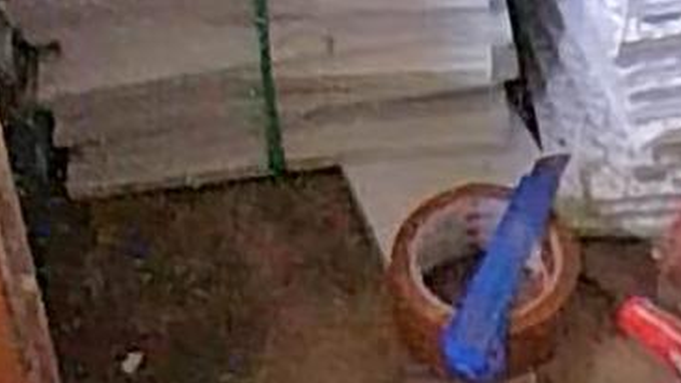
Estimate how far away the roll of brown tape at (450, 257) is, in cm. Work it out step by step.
Edge pixels: (385, 273), (581, 273)
Physical size ≈ 10.9 cm
Size in the image = 581 - 385 = 196 px
Focal length ≈ 1410 px
Depth = focal length · physical size / size in the image = 1410 · 10.9 / 196 = 78.4 cm
